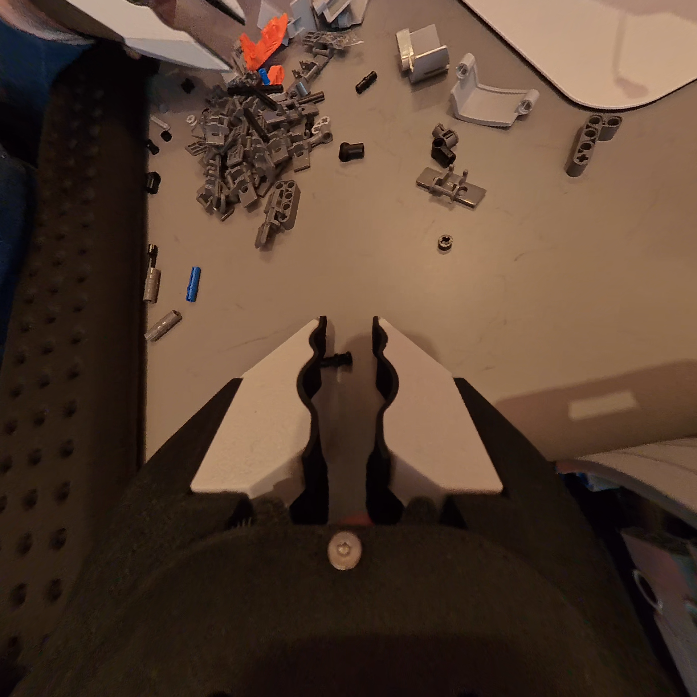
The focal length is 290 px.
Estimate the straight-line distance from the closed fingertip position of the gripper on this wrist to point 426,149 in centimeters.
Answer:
11.9

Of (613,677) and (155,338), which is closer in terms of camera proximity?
(613,677)

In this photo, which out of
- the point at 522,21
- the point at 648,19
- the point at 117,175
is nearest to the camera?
the point at 648,19

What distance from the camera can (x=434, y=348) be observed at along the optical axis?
0.146m

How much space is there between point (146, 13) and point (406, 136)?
0.599 ft

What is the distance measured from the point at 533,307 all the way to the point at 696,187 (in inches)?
3.58

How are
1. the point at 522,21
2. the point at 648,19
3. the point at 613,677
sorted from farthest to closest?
the point at 522,21
the point at 648,19
the point at 613,677

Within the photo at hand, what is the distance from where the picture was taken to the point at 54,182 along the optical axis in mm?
227

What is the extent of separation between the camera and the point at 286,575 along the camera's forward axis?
46mm

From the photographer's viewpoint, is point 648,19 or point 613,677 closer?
point 613,677

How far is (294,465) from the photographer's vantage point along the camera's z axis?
0.222 feet

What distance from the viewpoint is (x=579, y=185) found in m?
0.149

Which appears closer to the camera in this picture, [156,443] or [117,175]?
[156,443]

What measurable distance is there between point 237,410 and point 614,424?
0.480ft

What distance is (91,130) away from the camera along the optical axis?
0.231 meters

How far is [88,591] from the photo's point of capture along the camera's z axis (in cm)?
4.7

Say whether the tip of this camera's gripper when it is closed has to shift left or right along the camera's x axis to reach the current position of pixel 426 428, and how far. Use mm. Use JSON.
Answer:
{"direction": "right", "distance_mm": 20}

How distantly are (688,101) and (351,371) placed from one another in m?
0.217

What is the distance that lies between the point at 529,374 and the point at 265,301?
0.146 m

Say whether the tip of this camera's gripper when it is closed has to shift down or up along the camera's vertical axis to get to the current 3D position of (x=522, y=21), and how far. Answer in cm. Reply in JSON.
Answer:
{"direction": "up", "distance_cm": 18.7}

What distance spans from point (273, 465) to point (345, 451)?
82 mm

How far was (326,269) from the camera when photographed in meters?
0.174

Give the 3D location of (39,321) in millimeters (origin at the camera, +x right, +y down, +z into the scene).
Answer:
(-201, -18, 190)

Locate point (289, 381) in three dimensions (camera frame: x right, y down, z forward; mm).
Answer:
(-18, 10, 92)

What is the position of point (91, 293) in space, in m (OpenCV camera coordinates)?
(-0.163, -0.035, 0.185)

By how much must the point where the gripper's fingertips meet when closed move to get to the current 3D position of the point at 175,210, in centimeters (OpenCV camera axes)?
(-12.9, -8.8, 6.5)

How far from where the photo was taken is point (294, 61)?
22.8 centimetres
